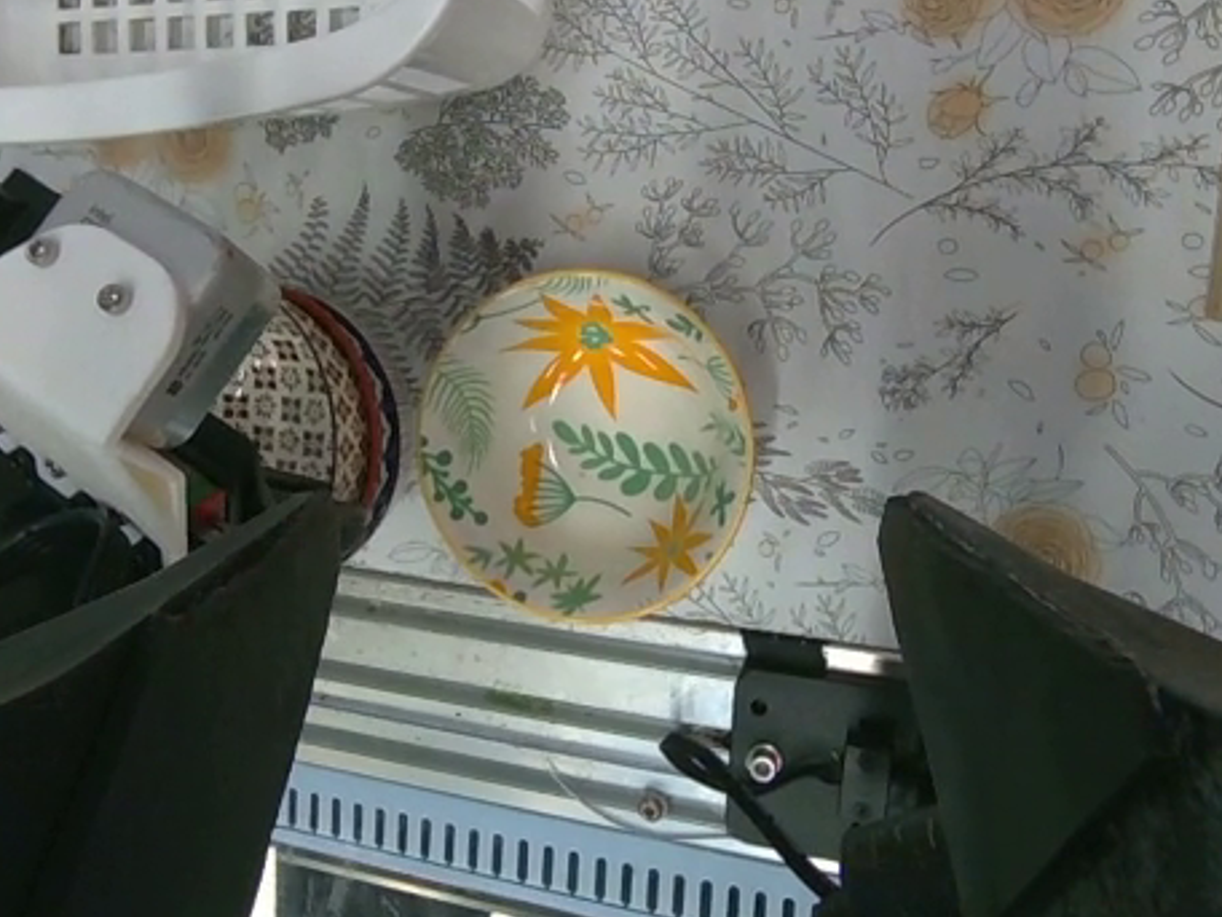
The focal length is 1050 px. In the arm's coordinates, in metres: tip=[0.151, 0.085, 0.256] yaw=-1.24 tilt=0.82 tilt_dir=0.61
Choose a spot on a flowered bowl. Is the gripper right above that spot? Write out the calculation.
Flowered bowl: pixel (582, 416)
Spot straight below the gripper: (810, 347)
Error right in the image: about -0.086 m
Error up in the image: about -0.028 m
Image right, in the arm's axes = (cos(yaw), sin(yaw)) = (cos(-1.24), sin(-1.24)) = (0.325, -0.946)
Image up, in the arm's axes = (-sin(yaw), cos(yaw)) = (0.946, 0.325)
Move = error right * image right + error up * image up = -0.086 * (0.325, -0.946) + (-0.028) * (0.946, 0.325) = (-0.054, 0.072) m
Target = tip + move = (0.151, 0.085) + (-0.054, 0.072) = (0.097, 0.157) m
Length of the move = sqrt((-0.054)^2 + 0.072^2) = 0.090 m
Lined up (within 0.02 m)? 0.090 >= 0.02, so no
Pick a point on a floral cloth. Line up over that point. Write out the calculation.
Floral cloth: pixel (880, 87)
Spot straight below the gripper: (810, 347)
Error right in the image: about 0.024 m
Error up in the image: about 0.094 m
Image right, in the arm's axes = (cos(yaw), sin(yaw)) = (cos(-1.24), sin(-1.24)) = (0.325, -0.946)
Image up, in the arm's axes = (-sin(yaw), cos(yaw)) = (0.946, 0.325)
Move = error right * image right + error up * image up = 0.024 * (0.325, -0.946) + 0.094 * (0.946, 0.325) = (0.097, 0.008) m
Target = tip + move = (0.151, 0.085) + (0.097, 0.008) = (0.248, 0.093) m
Length of the move = sqrt(0.097^2 + 0.008^2) = 0.097 m
Lined up before the move (within 0.02 m)? 0.097 >= 0.02, so no
